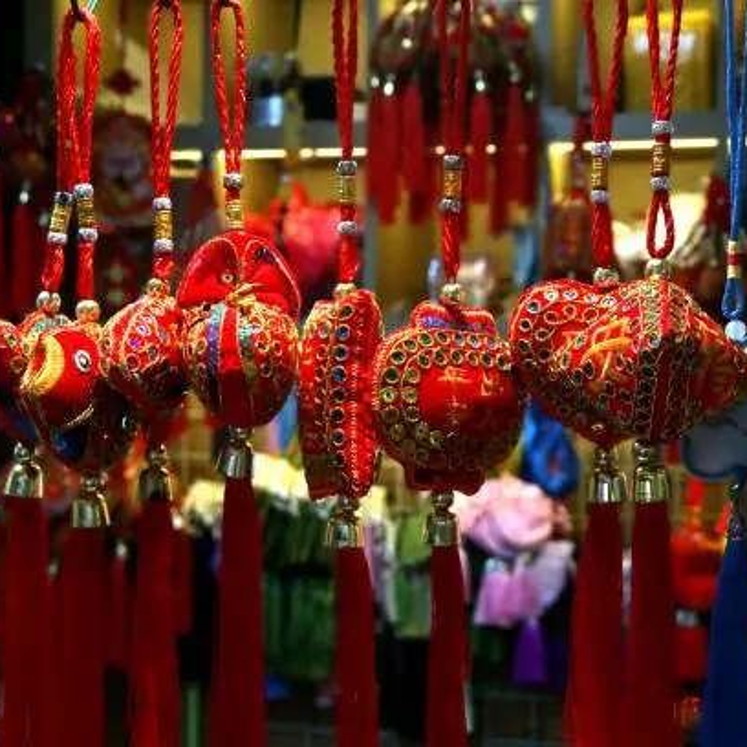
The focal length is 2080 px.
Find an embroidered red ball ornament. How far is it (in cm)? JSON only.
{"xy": [654, 363], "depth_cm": 71.0}
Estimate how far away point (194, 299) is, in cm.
79.6
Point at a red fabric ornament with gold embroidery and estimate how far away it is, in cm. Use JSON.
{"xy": [339, 394], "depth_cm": 76.9}
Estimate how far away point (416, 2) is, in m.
1.631
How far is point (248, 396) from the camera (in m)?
0.775
